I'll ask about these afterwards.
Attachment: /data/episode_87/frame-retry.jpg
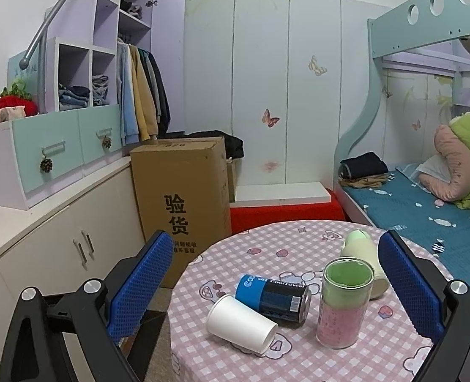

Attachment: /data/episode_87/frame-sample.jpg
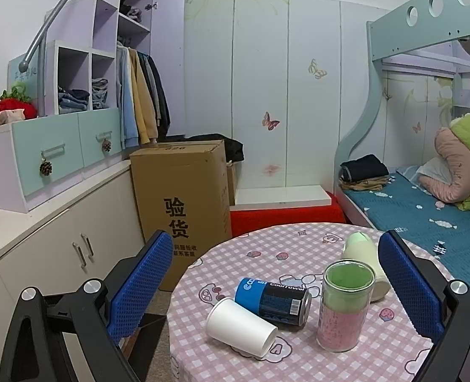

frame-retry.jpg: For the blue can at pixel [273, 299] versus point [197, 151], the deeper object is point [197, 151].
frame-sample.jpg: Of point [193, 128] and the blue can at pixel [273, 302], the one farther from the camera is point [193, 128].
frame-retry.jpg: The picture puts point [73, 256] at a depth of 0.769 m.
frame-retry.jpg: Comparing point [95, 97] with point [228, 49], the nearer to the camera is point [95, 97].
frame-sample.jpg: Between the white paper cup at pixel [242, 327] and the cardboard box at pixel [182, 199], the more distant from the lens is the cardboard box.
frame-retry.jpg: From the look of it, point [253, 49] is 1.631 m from the camera.
